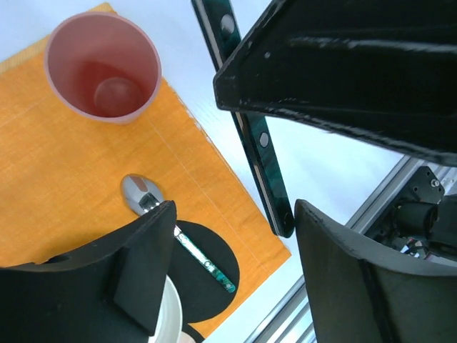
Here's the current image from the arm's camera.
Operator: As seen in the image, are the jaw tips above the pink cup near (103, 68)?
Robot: no
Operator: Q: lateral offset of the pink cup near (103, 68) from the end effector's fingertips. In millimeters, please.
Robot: left 147 millimeters
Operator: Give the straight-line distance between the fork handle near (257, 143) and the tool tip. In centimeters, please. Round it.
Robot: 4 centimeters
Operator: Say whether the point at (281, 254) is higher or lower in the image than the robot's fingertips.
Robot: lower
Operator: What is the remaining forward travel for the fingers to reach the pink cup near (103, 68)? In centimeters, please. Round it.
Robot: 21 centimeters
